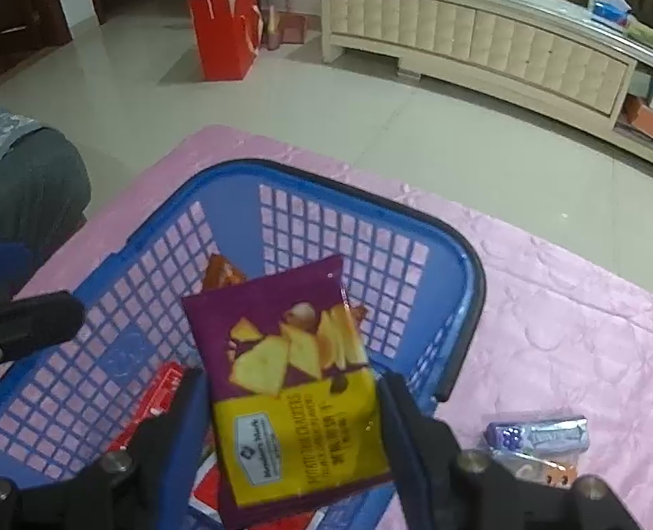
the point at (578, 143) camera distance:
49.4 inches
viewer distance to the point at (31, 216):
21.5 inches
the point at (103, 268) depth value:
8.1 inches
